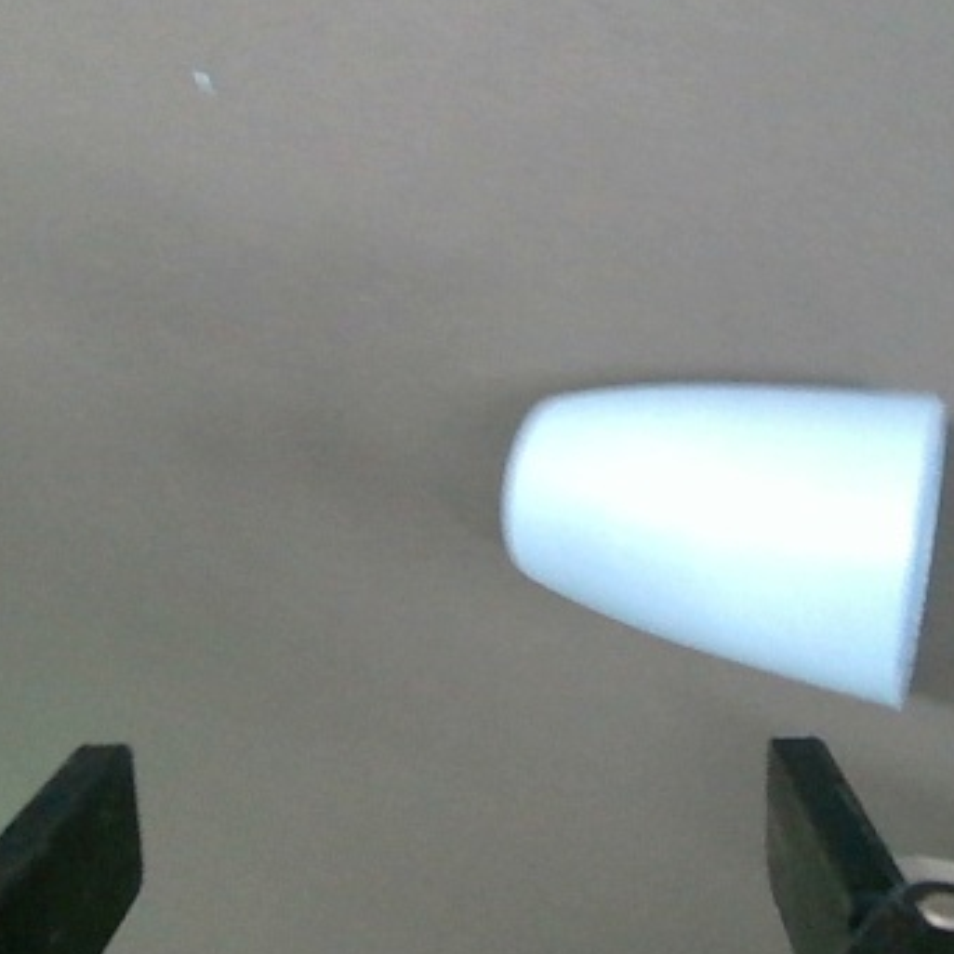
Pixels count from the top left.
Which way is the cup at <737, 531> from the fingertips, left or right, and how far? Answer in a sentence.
For the fingers to line up with the cup at <737, 531>, the hand should shift 64 mm to the right.
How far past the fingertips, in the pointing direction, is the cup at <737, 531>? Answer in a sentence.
In the gripper's forward direction, the gap from the tips to the cup at <737, 531> measures 114 mm.
